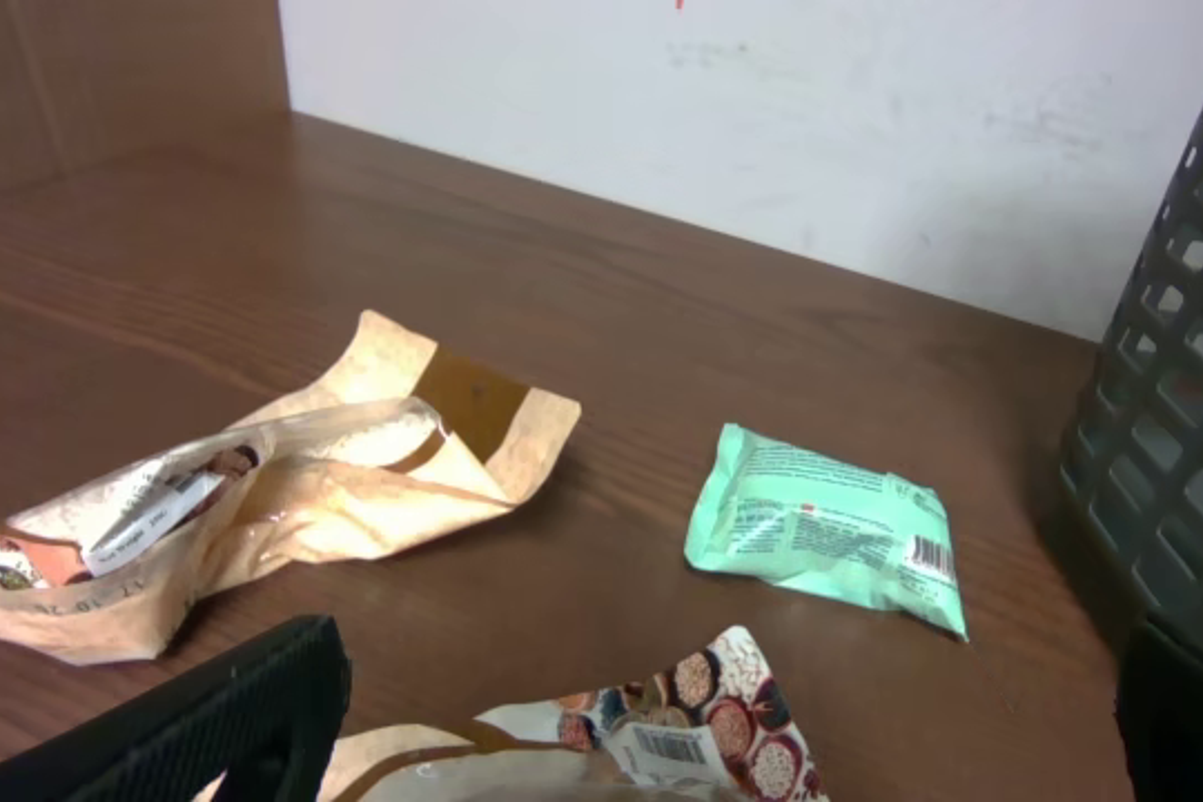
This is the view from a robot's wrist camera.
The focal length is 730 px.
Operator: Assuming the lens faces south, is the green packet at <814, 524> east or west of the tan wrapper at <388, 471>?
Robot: west
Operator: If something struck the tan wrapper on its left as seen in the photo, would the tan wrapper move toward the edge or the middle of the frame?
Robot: the middle
